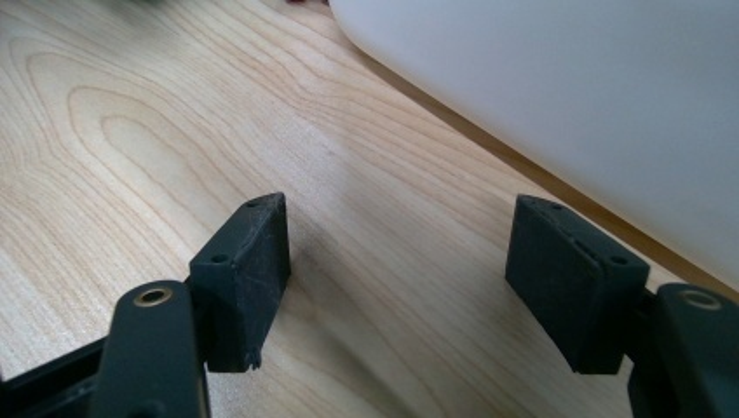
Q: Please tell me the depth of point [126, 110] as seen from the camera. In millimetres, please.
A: 134 mm
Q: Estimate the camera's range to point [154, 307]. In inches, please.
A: 2.4 in
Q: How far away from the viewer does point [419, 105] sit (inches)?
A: 5.3 in
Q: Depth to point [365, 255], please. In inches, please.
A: 4.3 in
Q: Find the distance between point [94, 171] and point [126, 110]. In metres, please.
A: 0.026 m
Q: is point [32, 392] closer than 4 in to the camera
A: yes
